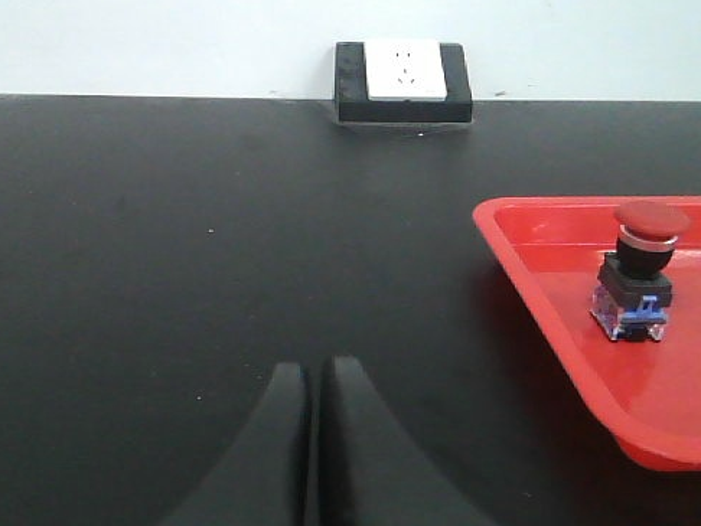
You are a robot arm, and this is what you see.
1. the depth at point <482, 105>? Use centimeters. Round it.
84 cm.
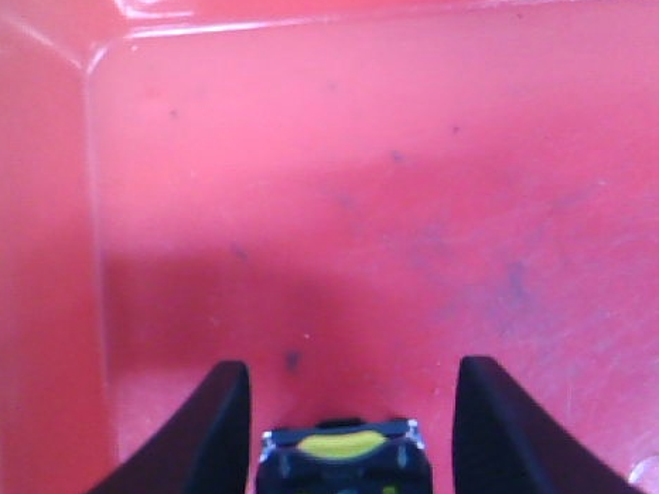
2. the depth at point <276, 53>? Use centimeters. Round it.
16 cm.
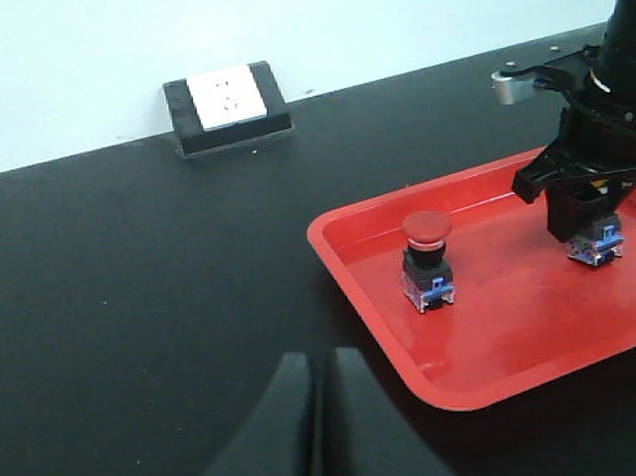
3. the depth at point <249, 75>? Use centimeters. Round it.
86 cm.
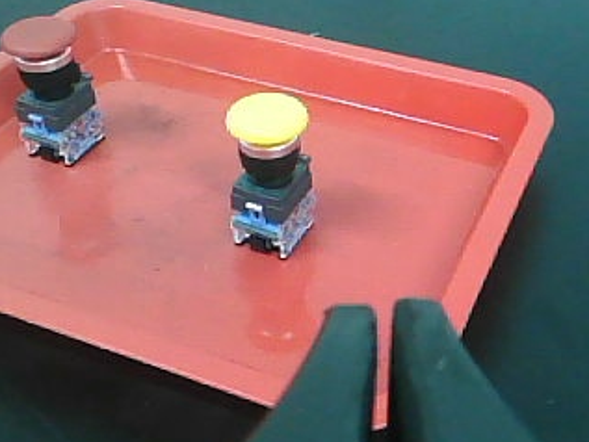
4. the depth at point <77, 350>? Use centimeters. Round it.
43 cm.
